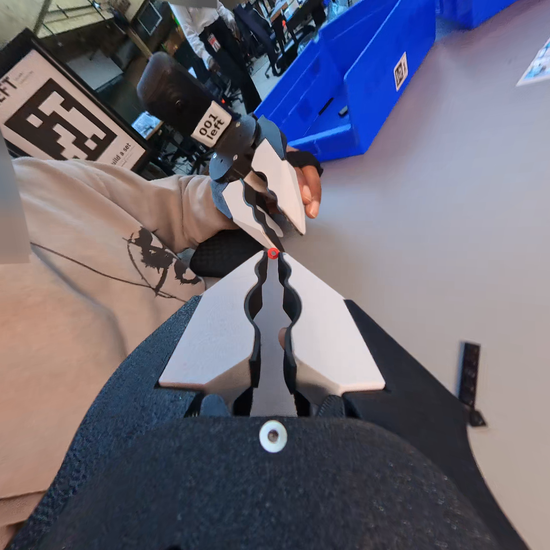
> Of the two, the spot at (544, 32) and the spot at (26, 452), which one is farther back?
The spot at (544, 32)
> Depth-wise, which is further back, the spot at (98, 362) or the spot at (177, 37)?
The spot at (177, 37)
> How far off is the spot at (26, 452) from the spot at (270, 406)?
20.3 cm
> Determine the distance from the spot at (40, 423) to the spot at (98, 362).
5.8 cm
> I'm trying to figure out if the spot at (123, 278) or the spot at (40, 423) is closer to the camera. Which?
The spot at (40, 423)
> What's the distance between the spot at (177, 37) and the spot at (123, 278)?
610.5 cm
